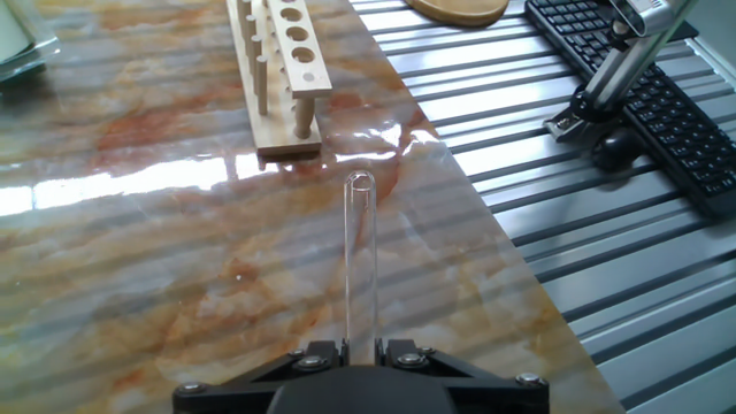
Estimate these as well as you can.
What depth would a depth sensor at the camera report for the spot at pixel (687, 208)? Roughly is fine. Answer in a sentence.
I'd estimate 56 cm.
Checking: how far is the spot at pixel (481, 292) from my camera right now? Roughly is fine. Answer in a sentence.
I'd say 46 cm.
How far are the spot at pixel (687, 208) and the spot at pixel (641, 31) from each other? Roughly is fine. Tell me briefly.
21 cm
